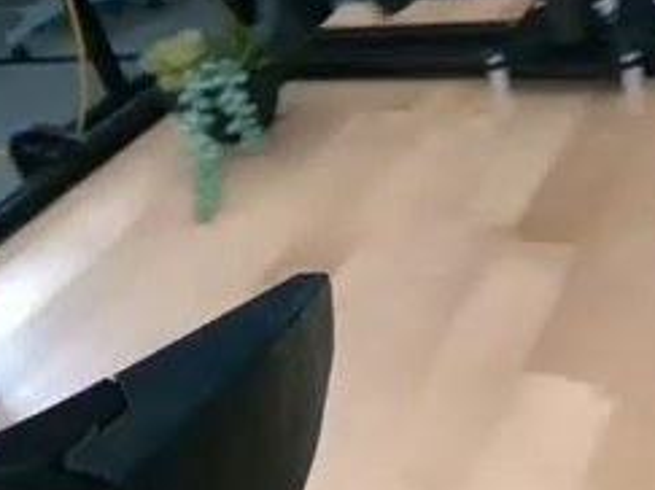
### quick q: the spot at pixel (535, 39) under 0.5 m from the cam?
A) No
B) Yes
A) No

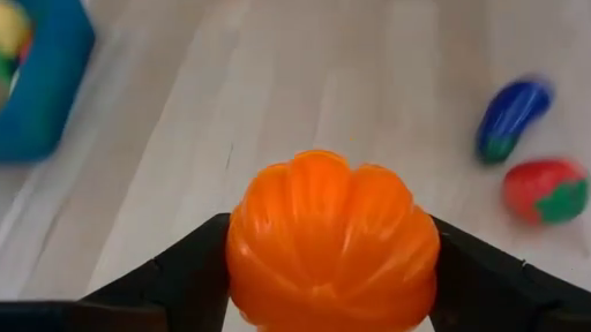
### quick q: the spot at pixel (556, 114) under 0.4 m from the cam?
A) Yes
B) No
A) Yes

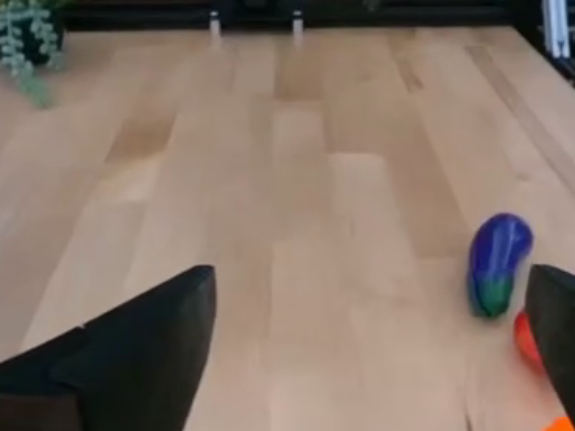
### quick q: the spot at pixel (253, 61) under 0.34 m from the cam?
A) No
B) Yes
A) No

